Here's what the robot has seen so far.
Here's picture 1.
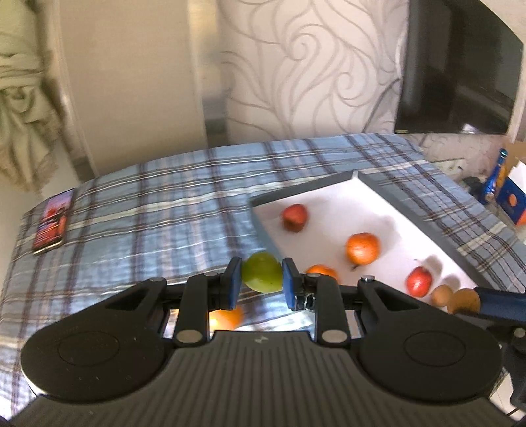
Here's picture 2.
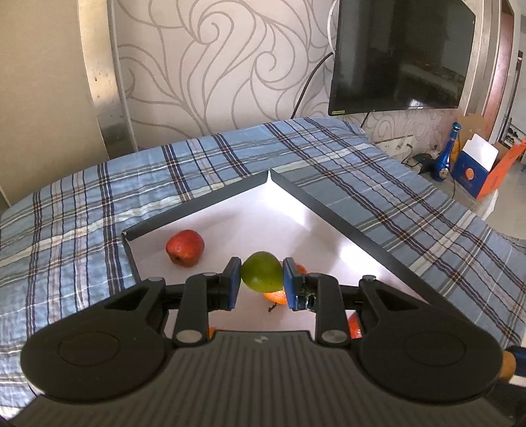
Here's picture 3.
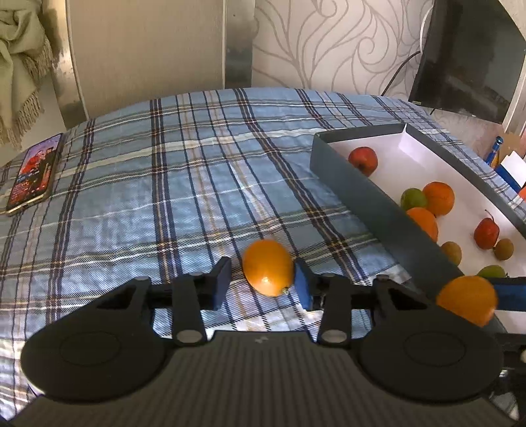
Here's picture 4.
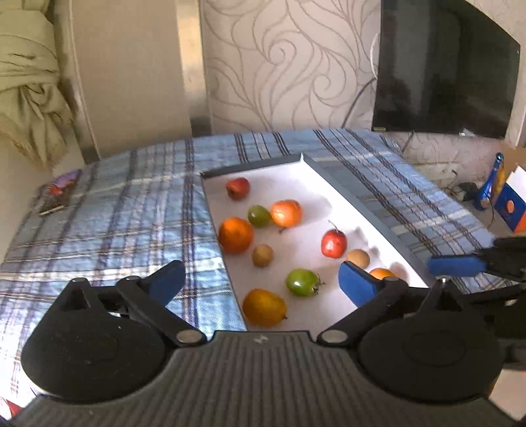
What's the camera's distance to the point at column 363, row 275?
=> ~11.0 centimetres
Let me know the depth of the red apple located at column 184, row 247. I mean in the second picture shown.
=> ~20.5 centimetres
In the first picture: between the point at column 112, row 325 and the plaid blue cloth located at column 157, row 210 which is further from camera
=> the plaid blue cloth located at column 157, row 210
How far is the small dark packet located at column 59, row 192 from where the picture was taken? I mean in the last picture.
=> ~41.1 centimetres
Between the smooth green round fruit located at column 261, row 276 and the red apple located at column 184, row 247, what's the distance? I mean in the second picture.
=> ~9.8 centimetres
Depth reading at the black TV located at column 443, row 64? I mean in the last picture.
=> ~52.5 centimetres
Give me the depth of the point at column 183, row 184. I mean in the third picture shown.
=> ~22.8 centimetres
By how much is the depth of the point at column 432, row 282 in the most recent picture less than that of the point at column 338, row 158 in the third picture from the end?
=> 19.2 centimetres
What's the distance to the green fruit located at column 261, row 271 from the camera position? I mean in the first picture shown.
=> ~13.8 centimetres
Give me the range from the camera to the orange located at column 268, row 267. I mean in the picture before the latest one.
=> ~14.5 centimetres
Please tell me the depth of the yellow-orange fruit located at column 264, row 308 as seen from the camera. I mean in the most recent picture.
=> ~19.1 centimetres
